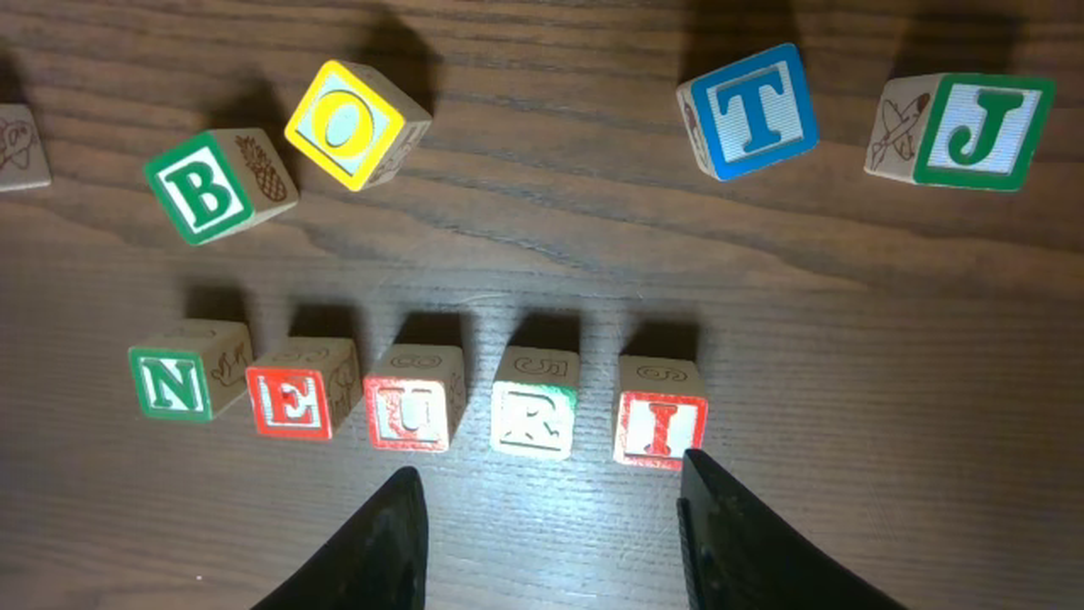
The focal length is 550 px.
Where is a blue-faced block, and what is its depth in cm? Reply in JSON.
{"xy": [747, 107], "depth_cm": 15.5}
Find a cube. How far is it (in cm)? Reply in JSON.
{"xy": [359, 126], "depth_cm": 16.8}
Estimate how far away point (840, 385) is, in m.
0.211
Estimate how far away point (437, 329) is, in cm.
22.1
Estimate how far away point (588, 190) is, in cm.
19.7
